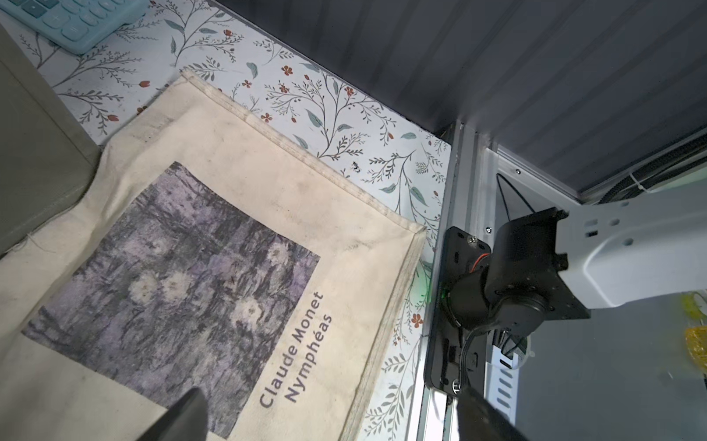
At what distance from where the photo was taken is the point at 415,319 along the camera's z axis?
348 millimetres

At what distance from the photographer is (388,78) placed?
1.692 feet

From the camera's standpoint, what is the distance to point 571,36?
0.413m

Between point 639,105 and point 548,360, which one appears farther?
point 639,105

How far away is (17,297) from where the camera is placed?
212mm

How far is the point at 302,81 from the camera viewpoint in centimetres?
43.5

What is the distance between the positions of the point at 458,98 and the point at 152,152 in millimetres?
456

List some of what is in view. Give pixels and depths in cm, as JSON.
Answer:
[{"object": "bag", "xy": [183, 270], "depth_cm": 26.9}]

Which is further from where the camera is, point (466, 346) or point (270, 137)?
point (270, 137)

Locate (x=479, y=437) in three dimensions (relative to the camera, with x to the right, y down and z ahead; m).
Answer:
(0.034, 0.056, 0.081)

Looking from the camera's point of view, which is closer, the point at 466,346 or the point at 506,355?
the point at 466,346

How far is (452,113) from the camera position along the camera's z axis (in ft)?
1.765

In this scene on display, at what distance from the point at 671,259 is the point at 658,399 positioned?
40.9 cm

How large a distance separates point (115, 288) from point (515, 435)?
0.300 m

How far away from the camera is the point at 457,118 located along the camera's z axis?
0.544m

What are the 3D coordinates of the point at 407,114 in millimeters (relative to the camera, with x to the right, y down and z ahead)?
(96, -181, 561)

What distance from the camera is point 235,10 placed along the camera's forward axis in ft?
1.615

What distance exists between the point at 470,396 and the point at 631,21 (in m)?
0.499
